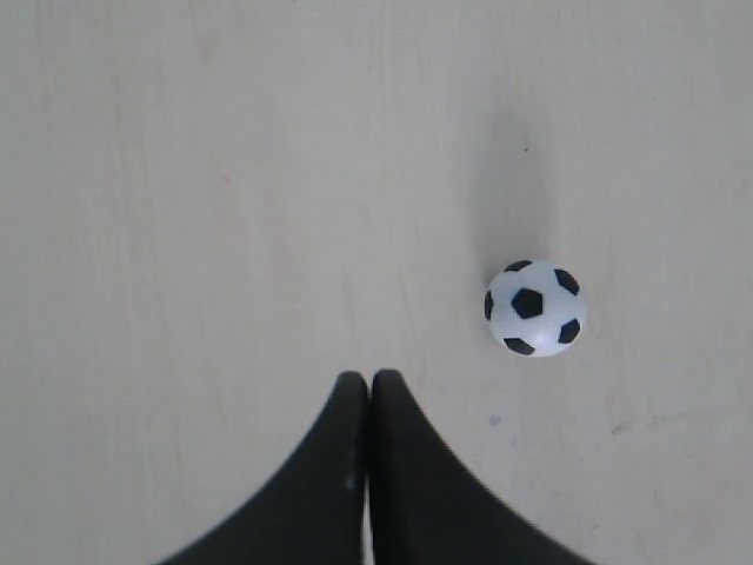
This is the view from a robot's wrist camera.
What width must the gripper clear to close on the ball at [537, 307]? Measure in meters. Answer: About 0.034 meters, judging by the image.
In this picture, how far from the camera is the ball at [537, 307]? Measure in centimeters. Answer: Estimated at 19.7 centimeters.
